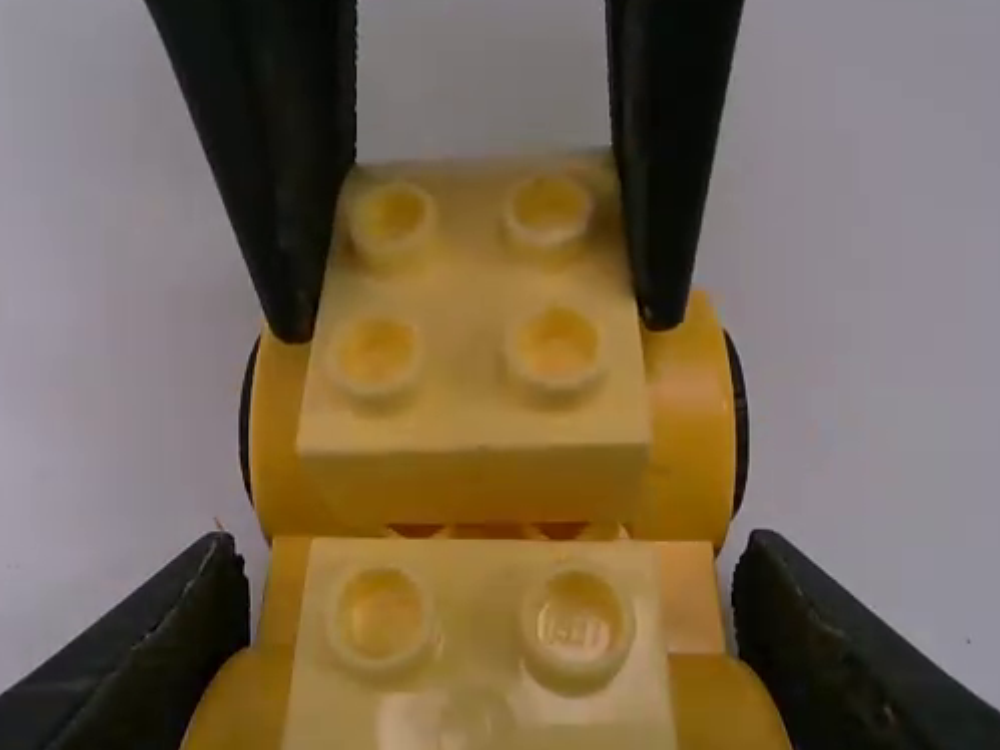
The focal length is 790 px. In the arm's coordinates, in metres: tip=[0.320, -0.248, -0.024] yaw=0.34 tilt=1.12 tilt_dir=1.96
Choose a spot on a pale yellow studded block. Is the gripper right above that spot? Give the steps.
Pale yellow studded block: pixel (477, 692)
Where the gripper would land: (473, 582)
Gap right in the image ≈ 0.003 m
Gap up in the image ≈ -0.017 m
Image right, in the arm's axes = (cos(yaw), sin(yaw)) = (cos(0.34), sin(0.34)) = (0.943, 0.333)
Image up, in the arm's axes = (-sin(yaw), cos(yaw)) = (-0.333, 0.943)
Move = gap right × image right + gap up × image up = 0.003 × (0.943, 0.333) + (-0.017) × (-0.333, 0.943) = (0.008, -0.015) m
New position = tip + move = (0.320, -0.248) + (0.008, -0.015) = (0.328, -0.263) m
Length of the move = √(0.008² + (-0.015)²) = 0.017 m
Lined up (within 0.02 m)? 0.017 < 0.02, so yes
